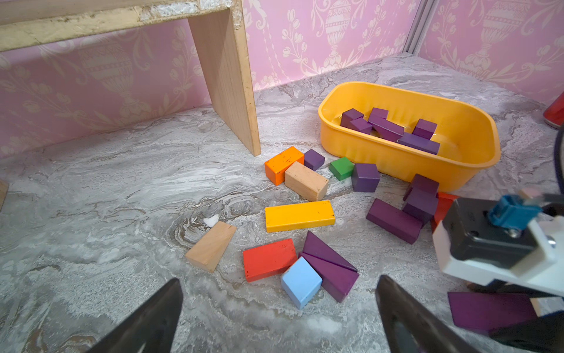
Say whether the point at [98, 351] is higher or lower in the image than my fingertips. Lower
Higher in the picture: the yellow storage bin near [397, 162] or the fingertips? The yellow storage bin near [397, 162]
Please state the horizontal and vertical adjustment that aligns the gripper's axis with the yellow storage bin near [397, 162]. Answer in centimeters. Right by 16.8 centimeters, down by 2.7 centimeters
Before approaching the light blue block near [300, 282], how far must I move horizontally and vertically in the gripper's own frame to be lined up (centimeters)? Right by 2.0 centimeters, down by 9.0 centimeters
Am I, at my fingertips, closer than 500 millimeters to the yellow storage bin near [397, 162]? Yep
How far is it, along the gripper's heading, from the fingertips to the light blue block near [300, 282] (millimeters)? 66 millimeters
